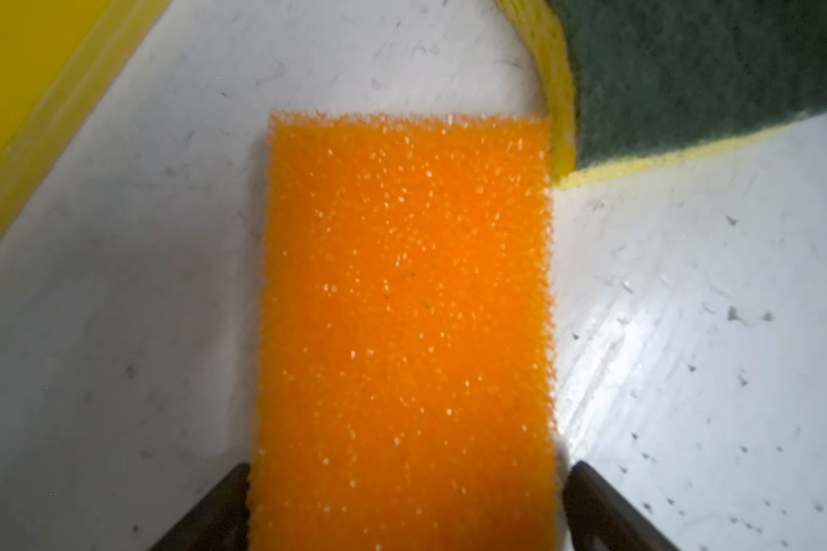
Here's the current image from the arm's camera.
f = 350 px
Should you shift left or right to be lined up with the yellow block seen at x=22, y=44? Should be left.
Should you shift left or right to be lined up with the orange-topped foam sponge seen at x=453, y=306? Should be right.
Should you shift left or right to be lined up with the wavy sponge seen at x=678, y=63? Should be right.
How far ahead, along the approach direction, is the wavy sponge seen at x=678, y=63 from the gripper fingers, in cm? Estimated 3.3 cm.
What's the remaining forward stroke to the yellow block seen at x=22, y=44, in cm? Close to 5.1 cm.
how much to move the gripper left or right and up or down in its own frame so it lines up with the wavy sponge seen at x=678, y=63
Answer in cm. It's 6.4 cm right and 9.3 cm up.
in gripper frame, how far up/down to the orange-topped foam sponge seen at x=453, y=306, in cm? It's 4.6 cm up in the gripper's frame.
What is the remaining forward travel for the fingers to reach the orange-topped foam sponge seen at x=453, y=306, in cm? It's 0.7 cm.
